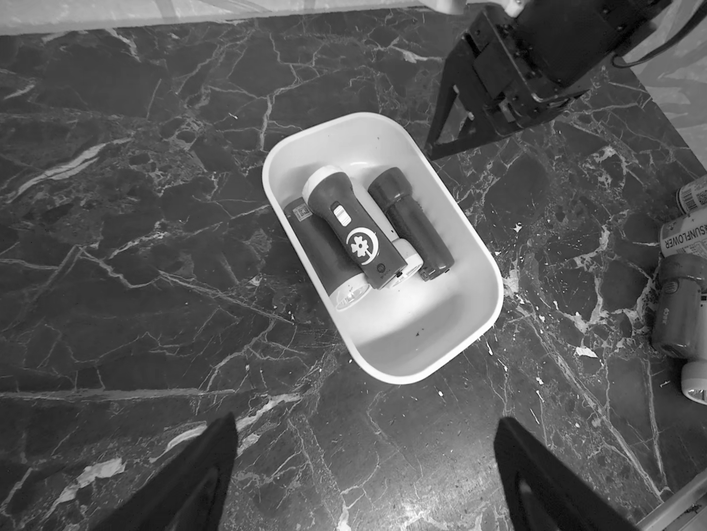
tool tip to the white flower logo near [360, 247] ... 18.8 cm.
